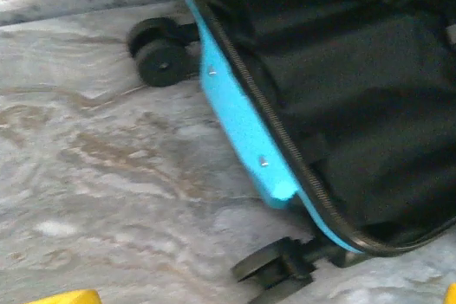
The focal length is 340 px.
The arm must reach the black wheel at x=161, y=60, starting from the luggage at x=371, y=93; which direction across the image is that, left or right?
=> left
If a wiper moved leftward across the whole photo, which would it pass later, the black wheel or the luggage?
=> the black wheel
